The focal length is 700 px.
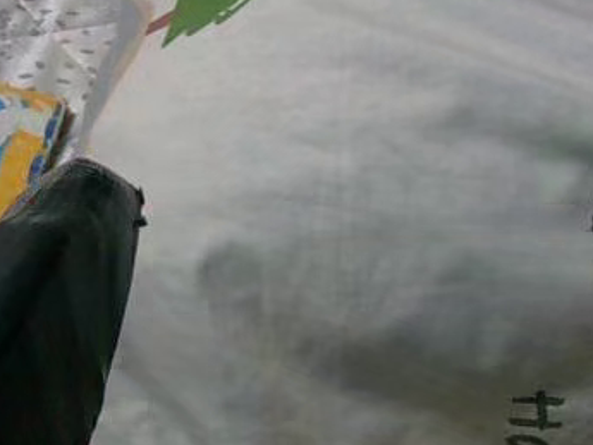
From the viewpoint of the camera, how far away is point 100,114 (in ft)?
0.96

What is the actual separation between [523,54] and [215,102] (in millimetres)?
112

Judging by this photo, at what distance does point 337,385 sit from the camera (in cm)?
25.1

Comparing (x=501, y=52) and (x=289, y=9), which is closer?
(x=501, y=52)

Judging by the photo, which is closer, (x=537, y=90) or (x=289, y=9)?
(x=537, y=90)

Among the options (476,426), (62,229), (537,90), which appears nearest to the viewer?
(62,229)

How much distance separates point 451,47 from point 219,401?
14.9 centimetres

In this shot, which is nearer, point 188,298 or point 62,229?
point 62,229

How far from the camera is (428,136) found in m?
0.23

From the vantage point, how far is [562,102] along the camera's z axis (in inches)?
9.03

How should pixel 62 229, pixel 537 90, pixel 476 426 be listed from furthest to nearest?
pixel 476 426, pixel 537 90, pixel 62 229

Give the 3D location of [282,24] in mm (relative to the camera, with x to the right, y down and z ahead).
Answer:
(-5, -77, 270)

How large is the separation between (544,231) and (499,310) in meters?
0.03

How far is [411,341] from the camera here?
242mm

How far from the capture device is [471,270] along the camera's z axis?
0.23 metres

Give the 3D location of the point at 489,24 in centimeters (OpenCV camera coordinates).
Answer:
(7.0, -7.2, 25.0)

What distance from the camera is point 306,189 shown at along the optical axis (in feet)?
0.78

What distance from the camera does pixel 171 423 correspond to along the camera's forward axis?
26.2cm

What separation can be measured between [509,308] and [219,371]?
0.10 m

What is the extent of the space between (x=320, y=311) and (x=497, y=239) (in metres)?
0.06

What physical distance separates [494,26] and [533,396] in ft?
0.44

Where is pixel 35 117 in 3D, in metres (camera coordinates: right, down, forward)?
(-0.151, -0.061, 0.409)

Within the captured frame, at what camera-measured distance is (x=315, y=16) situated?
0.27m
